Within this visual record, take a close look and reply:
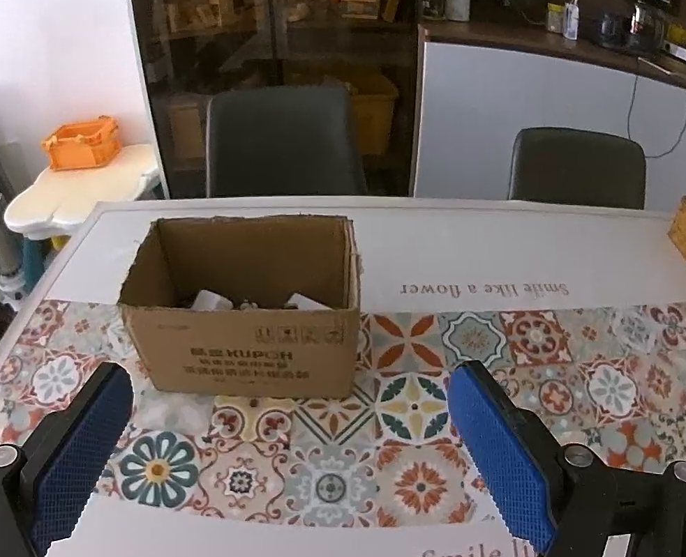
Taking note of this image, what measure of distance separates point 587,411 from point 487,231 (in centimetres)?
37.4

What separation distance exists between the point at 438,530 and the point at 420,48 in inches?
43.35

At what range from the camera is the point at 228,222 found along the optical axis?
47.9 cm

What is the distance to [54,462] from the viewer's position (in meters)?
0.068

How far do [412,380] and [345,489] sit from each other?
15.7 centimetres

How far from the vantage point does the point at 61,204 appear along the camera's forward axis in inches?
49.45

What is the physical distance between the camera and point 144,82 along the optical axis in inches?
44.39

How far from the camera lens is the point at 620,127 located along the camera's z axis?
3.614 feet

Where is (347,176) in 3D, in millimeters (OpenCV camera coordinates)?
(13, -261, 1079)

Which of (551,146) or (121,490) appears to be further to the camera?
(551,146)

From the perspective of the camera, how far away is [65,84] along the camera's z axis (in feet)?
4.599

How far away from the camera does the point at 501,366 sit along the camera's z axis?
1.687 ft

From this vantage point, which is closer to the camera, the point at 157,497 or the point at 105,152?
the point at 157,497

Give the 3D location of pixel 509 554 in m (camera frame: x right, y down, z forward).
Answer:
(0.171, 0.271, 0.337)

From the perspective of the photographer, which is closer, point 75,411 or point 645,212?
point 75,411

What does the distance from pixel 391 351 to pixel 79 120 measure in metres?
1.725

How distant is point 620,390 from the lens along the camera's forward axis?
47.3cm

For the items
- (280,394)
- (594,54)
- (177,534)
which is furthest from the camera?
(594,54)

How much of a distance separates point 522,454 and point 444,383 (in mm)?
433

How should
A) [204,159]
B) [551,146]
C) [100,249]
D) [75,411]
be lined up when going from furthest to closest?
[204,159] → [551,146] → [100,249] → [75,411]

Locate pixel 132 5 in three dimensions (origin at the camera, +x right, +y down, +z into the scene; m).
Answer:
(-0.598, -0.799, 0.962)

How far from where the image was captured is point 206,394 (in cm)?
47.4

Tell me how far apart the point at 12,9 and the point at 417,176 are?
5.900 ft
